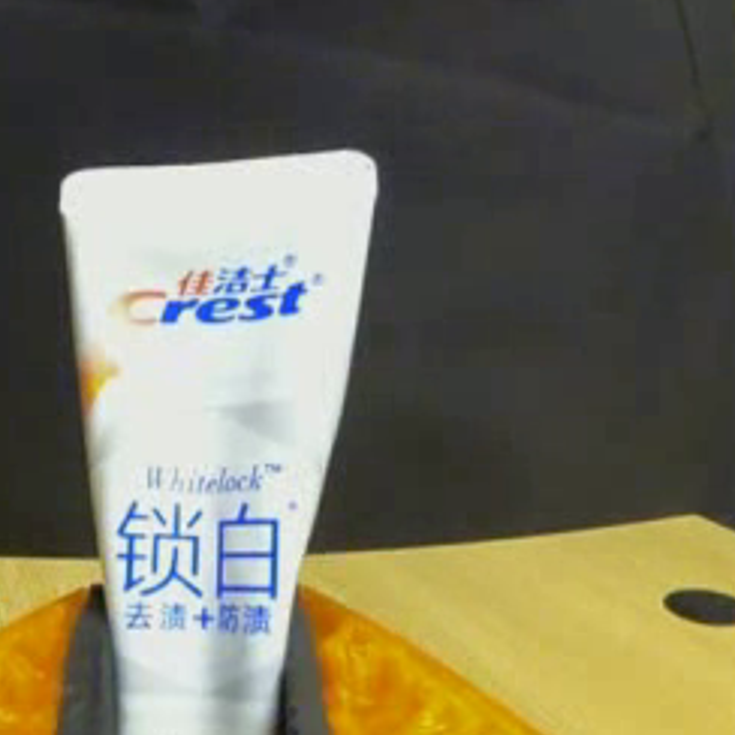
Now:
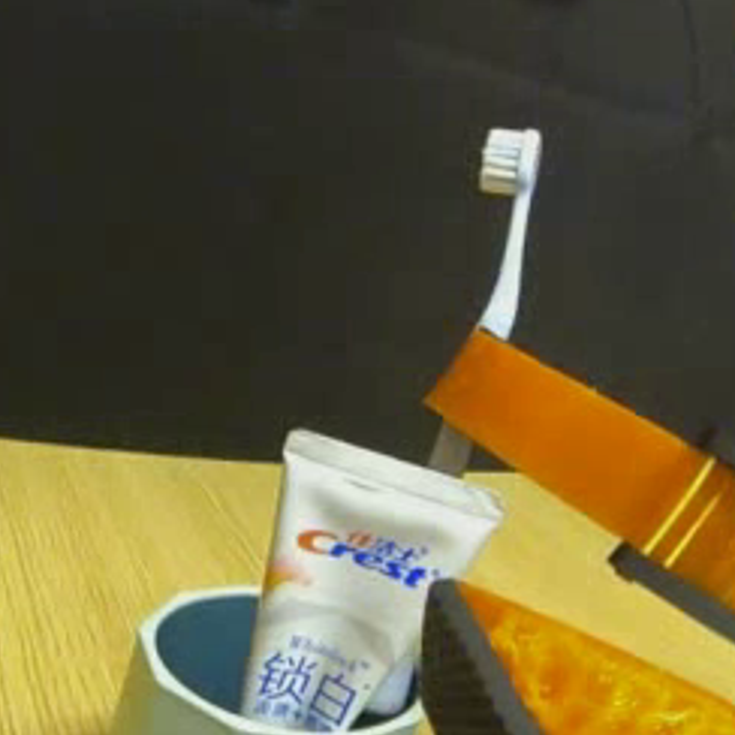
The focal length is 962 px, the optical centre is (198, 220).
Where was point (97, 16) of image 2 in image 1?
out of view
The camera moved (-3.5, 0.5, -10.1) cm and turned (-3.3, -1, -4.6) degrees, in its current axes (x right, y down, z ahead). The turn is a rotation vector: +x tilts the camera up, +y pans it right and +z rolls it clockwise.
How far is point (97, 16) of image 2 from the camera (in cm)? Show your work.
In image 1: out of view, so can't triangulate
Depth ≈ 52.6 cm
